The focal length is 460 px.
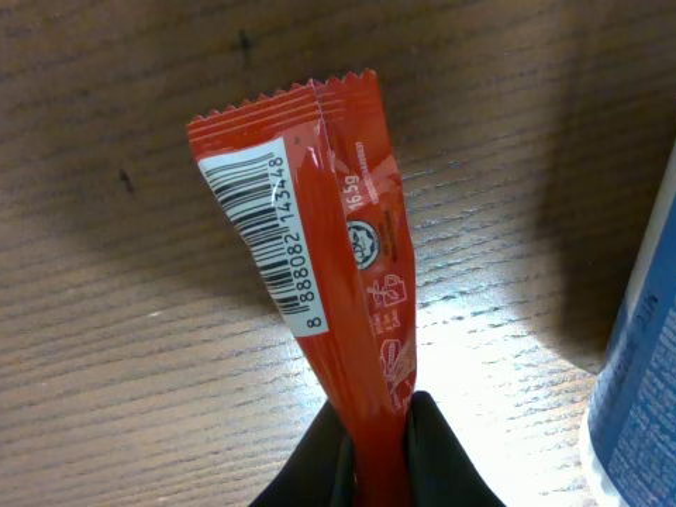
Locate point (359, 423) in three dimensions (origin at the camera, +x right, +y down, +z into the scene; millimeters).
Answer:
(4, 29, 79)

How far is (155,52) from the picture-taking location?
92 millimetres

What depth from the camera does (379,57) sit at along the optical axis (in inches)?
3.56

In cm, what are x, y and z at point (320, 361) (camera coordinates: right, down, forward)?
(-0.3, 1.8, 7.9)

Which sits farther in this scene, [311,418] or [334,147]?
[311,418]

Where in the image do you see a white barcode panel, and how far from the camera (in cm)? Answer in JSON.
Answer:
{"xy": [269, 231], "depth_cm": 7.6}

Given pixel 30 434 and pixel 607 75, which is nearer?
pixel 607 75

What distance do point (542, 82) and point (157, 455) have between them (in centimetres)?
13.2

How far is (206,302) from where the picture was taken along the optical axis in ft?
0.363

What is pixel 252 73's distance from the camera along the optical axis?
0.304ft

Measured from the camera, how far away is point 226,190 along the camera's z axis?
0.077m

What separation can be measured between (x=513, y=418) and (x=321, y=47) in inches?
4.10

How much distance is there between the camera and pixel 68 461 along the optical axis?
0.128 m

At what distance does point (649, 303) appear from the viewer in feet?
0.242

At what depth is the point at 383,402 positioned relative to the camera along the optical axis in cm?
7.9

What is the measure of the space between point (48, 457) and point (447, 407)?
0.106 meters

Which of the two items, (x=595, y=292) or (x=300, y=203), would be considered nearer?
(x=300, y=203)

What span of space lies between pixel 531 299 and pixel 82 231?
0.342 ft
